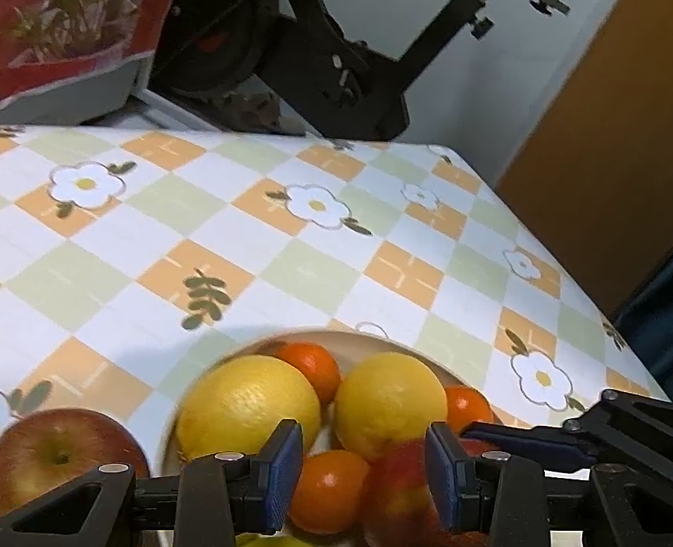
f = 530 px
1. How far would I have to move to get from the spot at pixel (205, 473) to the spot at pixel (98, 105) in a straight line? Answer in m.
Roughly 1.264 metres.
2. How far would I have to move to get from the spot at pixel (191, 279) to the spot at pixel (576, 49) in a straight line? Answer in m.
Roughly 1.243 metres.
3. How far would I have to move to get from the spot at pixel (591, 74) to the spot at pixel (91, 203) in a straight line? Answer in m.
Roughly 0.712 metres.
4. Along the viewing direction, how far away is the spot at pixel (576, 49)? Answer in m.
That's 1.165 metres.
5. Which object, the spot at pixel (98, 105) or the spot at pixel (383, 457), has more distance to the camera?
That's the spot at pixel (98, 105).
